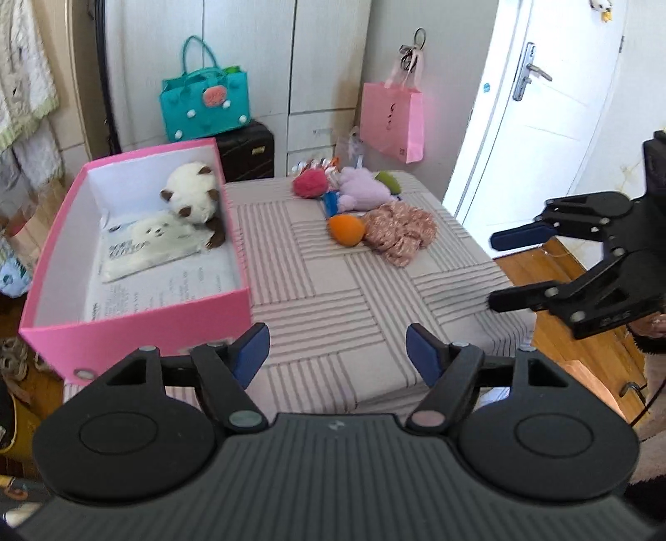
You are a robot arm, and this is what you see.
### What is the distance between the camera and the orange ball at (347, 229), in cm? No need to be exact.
41

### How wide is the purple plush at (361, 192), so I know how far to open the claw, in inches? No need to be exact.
3

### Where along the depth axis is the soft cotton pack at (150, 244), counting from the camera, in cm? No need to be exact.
34

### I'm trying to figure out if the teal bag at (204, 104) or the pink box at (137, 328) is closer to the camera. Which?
pink box

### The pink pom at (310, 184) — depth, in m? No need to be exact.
0.48

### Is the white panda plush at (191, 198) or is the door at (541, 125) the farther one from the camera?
door

